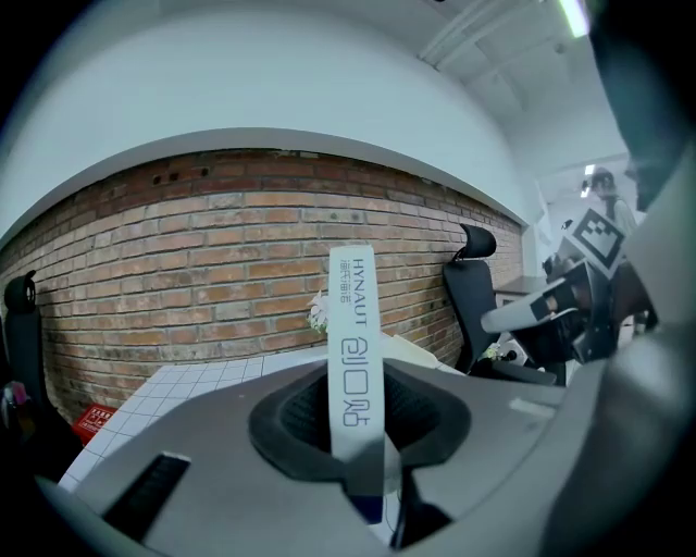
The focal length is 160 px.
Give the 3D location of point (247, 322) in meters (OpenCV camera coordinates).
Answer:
(-0.322, 0.140, 0.459)

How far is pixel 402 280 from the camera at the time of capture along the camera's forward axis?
2.273 ft

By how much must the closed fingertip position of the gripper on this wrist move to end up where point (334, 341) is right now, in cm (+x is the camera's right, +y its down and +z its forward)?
(-1.5, -2.6, -4.2)

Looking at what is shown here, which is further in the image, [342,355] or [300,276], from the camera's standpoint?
[300,276]

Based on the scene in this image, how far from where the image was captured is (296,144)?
433mm

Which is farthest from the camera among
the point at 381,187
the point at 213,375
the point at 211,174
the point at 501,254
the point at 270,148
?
the point at 501,254

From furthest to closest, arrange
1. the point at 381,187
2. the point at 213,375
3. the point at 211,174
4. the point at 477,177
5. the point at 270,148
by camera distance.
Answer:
the point at 477,177
the point at 381,187
the point at 270,148
the point at 211,174
the point at 213,375

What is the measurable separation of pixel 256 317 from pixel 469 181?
118.7 cm

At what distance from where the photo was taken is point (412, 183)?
0.718m

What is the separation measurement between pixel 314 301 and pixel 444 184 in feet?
2.886

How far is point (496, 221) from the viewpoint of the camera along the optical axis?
3.745 ft

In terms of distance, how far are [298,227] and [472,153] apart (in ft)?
3.803

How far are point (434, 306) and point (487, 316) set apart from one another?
69.1 centimetres

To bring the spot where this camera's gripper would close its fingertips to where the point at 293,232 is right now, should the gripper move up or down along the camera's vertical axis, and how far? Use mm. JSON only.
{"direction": "up", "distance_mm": 204}

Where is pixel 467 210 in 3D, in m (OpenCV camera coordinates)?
(0.784, -0.455, 0.921)

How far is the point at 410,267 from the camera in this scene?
2.328 ft

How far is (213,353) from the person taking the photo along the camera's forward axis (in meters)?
0.411

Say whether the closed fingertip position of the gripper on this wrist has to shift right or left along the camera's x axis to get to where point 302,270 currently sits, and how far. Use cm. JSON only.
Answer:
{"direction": "left", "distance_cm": 16.3}

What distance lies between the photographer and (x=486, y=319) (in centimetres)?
15.5

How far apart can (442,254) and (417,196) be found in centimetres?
32.6

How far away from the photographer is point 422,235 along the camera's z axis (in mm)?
740

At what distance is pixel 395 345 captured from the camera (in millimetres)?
345

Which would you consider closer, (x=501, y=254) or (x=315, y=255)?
(x=315, y=255)

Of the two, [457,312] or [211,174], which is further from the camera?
[457,312]

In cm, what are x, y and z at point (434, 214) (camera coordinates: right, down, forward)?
(44.4, -33.4, 77.8)

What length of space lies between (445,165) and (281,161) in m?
0.718

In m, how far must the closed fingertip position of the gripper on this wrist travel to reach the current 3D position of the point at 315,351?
0.456
